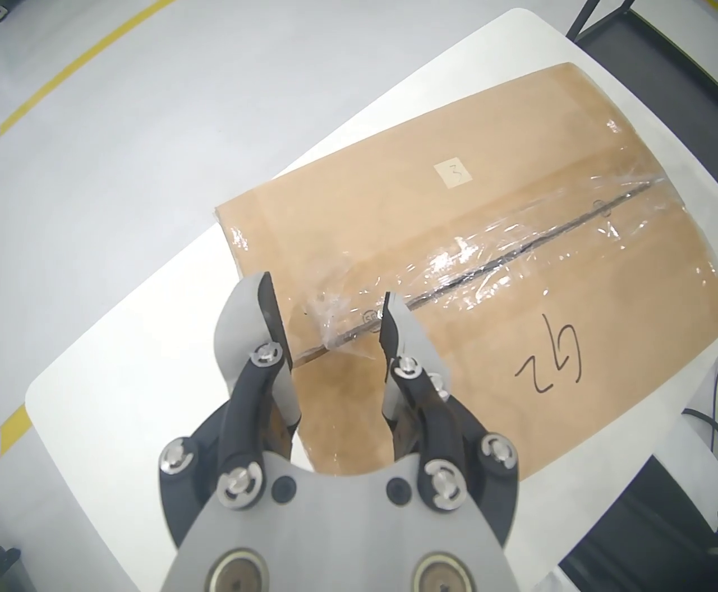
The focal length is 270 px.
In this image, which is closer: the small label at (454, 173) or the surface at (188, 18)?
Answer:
The small label at (454, 173).
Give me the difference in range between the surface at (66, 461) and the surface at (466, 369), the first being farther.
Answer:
0.152 meters.
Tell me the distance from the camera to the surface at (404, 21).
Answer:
1.163 meters.
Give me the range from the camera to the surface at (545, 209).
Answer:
0.169 meters.
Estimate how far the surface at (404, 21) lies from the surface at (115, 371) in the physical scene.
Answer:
1.720 meters.
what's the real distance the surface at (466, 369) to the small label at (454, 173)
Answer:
0.127 meters.
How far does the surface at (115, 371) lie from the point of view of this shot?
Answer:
0.320 meters.
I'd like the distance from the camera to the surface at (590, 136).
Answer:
0.179 meters.
